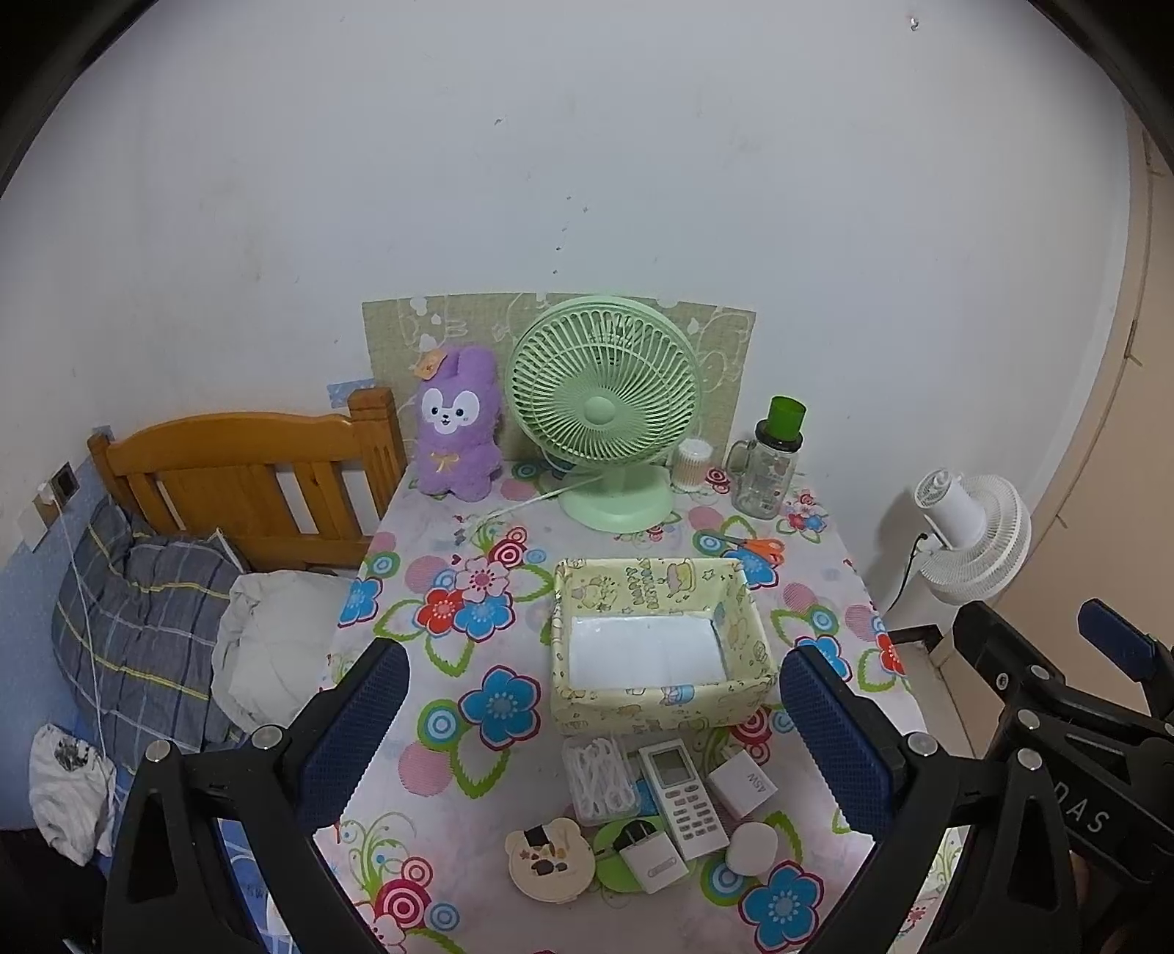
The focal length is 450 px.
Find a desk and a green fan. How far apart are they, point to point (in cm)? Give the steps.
Desk: pixel (412, 764), depth ~ 36.6 cm
Green fan: pixel (605, 411), depth ~ 46.5 cm
Offset in the image plane ~ 40.0 cm
Depth offset = 46.5 - 36.6 = 9.9 cm
Distance = sqrt(offset in the image plane**2 + depth offset**2) = sqrt(40.0**2 + 9.9**2) = 41.2 cm
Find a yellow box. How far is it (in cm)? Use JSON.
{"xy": [660, 644], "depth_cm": 48.8}
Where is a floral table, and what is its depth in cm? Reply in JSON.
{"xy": [454, 770], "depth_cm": 36.8}
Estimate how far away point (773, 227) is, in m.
0.517
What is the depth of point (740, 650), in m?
0.427
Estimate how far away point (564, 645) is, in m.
0.398
